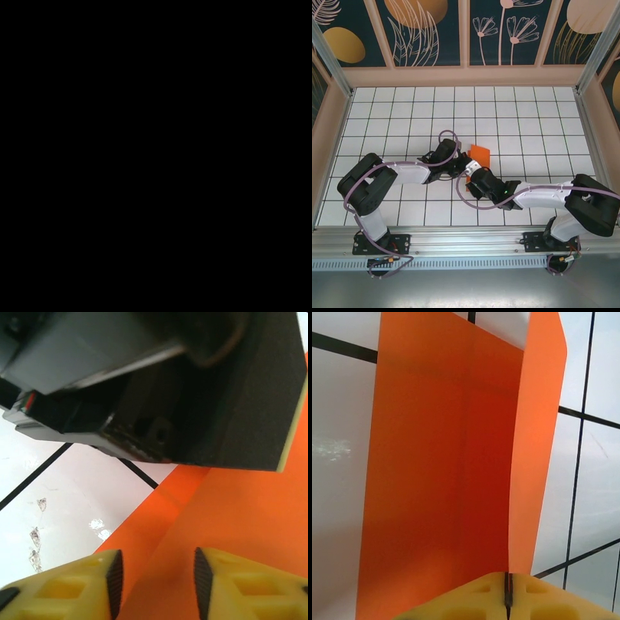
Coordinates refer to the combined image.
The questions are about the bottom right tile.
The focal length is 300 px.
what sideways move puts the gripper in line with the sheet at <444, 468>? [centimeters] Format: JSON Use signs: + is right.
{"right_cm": -2.5}

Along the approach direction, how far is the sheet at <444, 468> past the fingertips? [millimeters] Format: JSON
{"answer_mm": 41}

